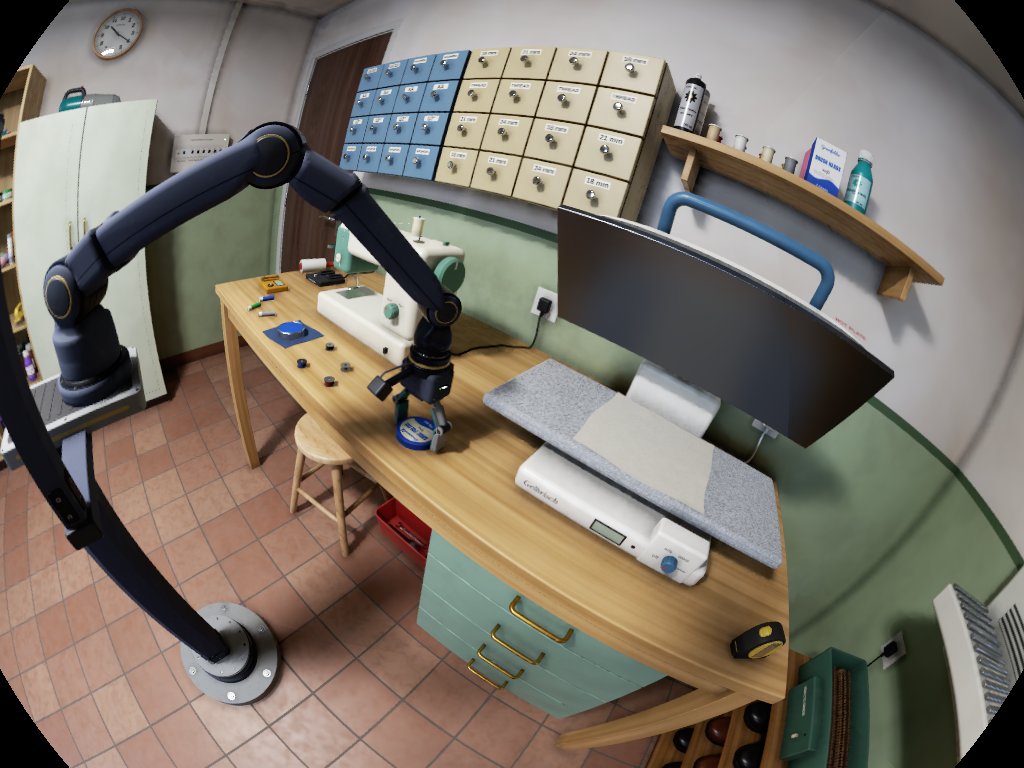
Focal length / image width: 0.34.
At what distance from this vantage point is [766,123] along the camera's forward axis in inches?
20.90

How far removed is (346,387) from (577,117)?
30.63 inches

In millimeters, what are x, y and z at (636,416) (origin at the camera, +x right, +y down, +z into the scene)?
(243, 63, 658)

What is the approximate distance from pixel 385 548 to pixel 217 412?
1.252m

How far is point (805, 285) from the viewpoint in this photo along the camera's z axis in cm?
62.0

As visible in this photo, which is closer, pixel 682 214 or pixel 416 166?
pixel 682 214

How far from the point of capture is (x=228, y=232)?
157.4cm

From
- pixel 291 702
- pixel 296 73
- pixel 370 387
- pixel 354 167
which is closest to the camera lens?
pixel 370 387

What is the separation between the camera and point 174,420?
1.284 meters

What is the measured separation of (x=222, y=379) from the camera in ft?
5.551

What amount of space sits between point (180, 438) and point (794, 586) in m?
2.717

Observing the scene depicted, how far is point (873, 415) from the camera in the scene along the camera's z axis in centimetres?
57.6

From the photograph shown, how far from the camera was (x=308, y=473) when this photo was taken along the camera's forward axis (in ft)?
3.883

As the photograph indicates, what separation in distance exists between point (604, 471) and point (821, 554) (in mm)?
962

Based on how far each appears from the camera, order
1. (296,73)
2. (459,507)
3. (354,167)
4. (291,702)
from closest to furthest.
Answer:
(459,507) < (291,702) < (354,167) < (296,73)

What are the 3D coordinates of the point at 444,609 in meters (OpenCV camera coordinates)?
(-0.173, 0.579, 0.768)

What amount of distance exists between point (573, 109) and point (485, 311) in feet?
2.224

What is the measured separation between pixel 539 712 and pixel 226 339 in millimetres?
1663

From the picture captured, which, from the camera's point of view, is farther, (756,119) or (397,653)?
(397,653)

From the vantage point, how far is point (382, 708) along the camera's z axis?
69.1 cm

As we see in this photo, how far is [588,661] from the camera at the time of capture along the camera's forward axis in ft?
1.800

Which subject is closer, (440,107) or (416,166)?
(440,107)

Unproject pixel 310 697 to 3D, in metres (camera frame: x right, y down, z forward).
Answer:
(-0.605, 0.941, 0.634)
